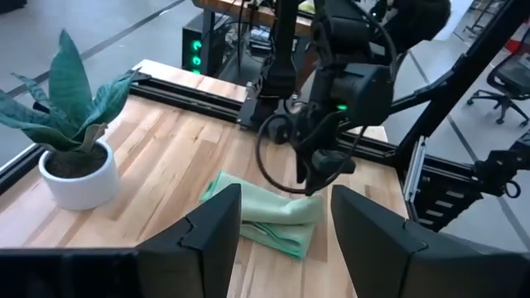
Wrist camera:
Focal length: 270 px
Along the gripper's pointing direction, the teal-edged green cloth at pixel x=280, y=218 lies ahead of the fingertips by 32.6 centimeters.
